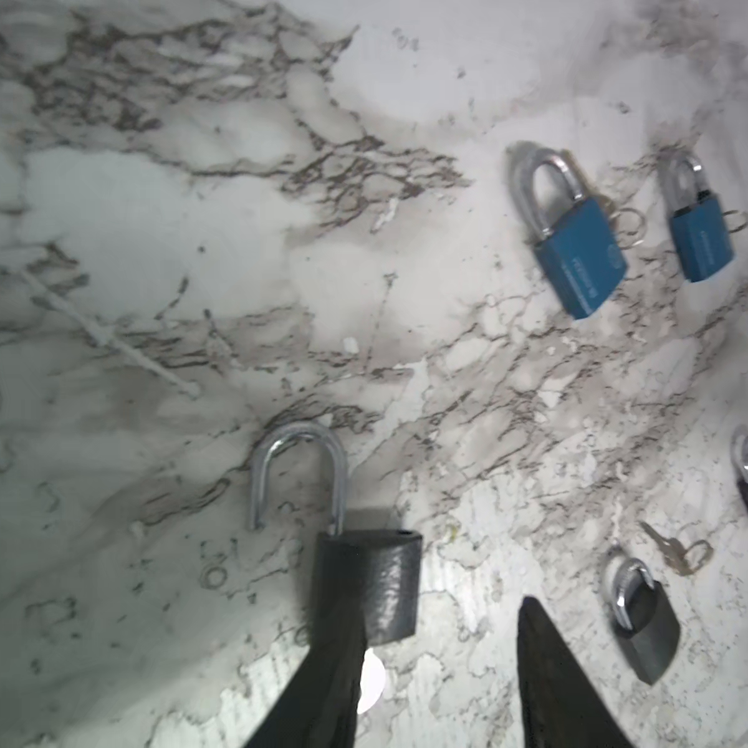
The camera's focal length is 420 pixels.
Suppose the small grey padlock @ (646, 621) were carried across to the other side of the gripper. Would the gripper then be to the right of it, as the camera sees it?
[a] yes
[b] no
a
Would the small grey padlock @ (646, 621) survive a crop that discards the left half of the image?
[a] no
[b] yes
b
